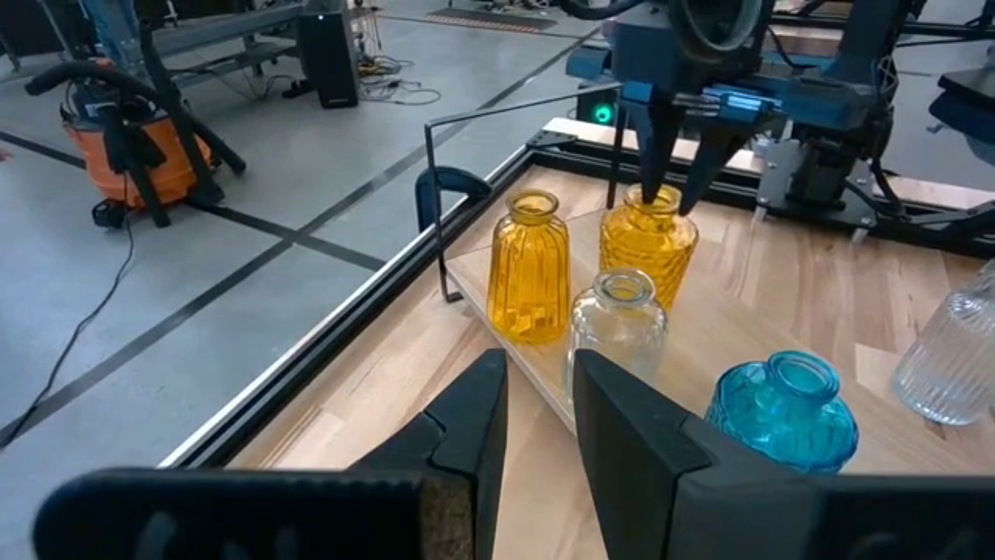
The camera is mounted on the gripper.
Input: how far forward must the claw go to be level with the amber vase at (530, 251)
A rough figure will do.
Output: 24 cm
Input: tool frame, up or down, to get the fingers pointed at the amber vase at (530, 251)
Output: down
